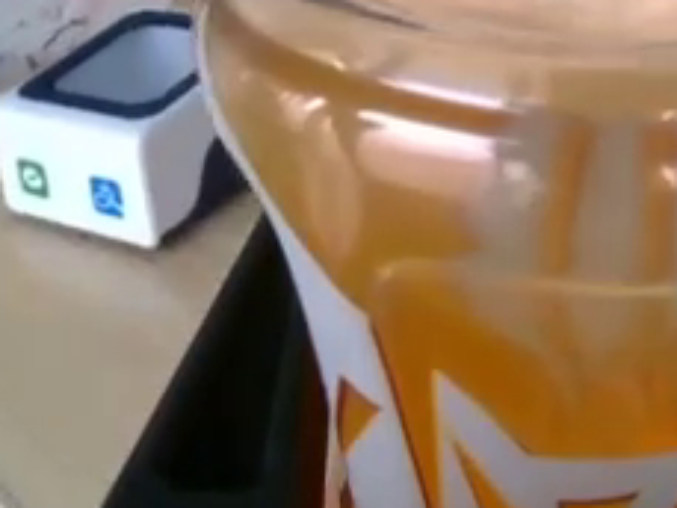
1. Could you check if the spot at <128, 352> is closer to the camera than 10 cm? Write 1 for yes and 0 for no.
0
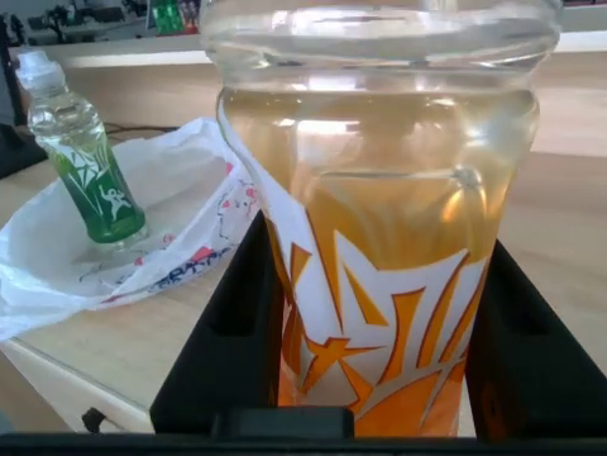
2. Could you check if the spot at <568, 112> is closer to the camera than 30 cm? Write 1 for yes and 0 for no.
0
